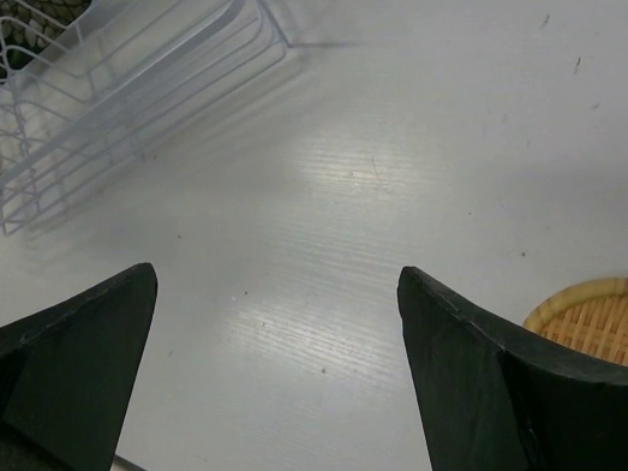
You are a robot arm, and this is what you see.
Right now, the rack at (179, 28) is 36.0 centimetres from the gripper tips.
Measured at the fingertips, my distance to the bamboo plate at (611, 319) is 21.6 centimetres.
